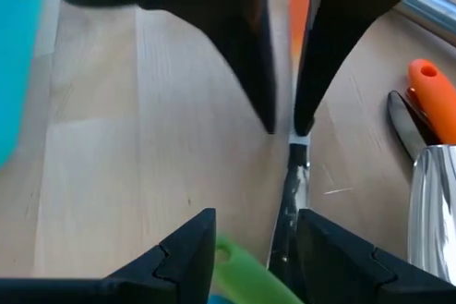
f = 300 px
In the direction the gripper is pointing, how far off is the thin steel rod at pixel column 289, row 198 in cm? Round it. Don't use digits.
two centimetres
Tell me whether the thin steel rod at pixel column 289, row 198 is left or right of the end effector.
right
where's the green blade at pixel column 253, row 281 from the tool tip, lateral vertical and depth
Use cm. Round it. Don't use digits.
left by zero centimetres / down by two centimetres / back by one centimetre
